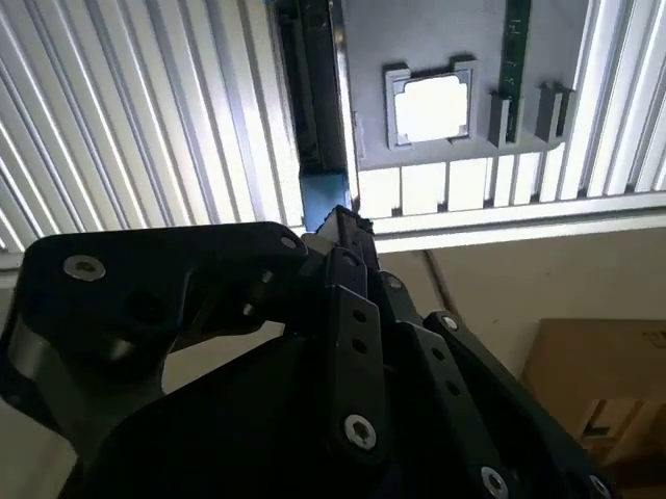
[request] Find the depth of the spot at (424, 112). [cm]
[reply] 28.8
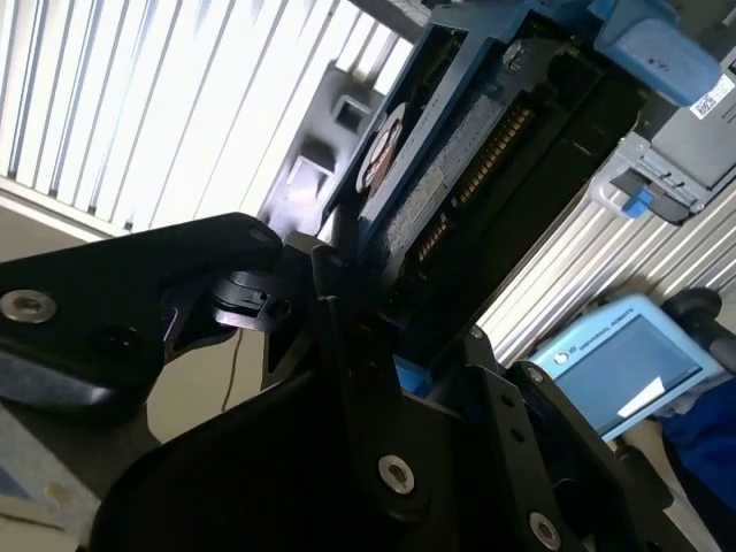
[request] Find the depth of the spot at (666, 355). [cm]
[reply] 59.7
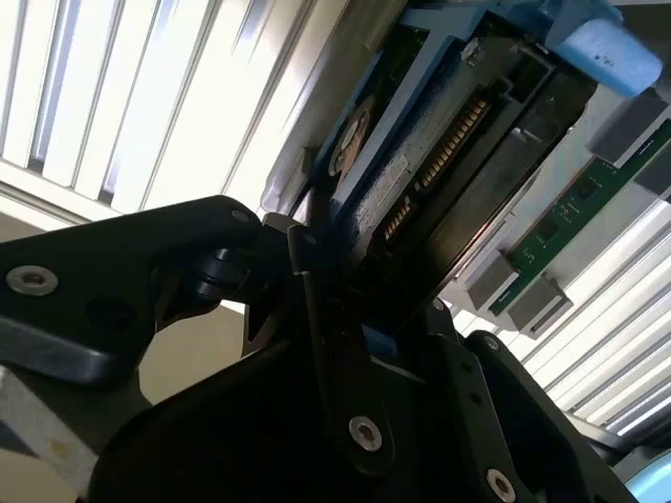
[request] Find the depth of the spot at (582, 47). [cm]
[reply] 8.1
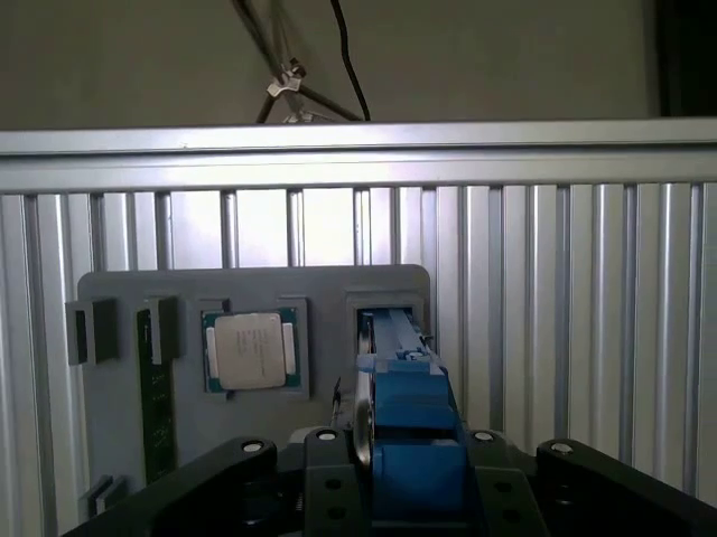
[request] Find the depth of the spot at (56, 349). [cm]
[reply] 26.5
